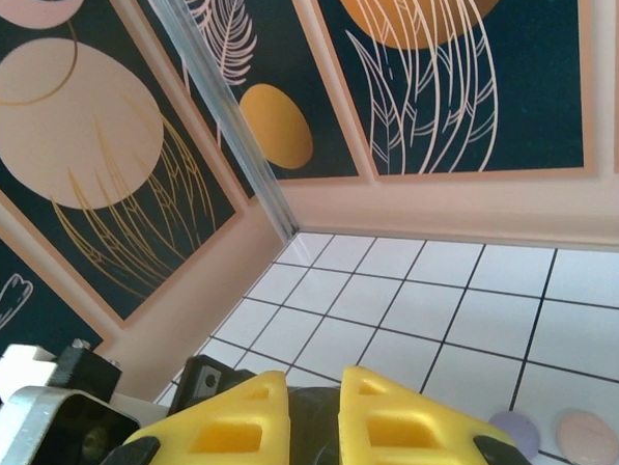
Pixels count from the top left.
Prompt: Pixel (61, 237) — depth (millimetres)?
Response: 619mm

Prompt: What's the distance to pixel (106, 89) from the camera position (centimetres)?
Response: 66.1cm

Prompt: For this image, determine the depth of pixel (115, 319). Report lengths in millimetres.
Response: 683mm

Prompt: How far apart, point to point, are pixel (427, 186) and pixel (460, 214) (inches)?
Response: 2.9in

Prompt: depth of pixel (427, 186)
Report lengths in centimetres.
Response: 69.0cm

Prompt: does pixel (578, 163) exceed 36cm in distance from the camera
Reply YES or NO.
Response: YES

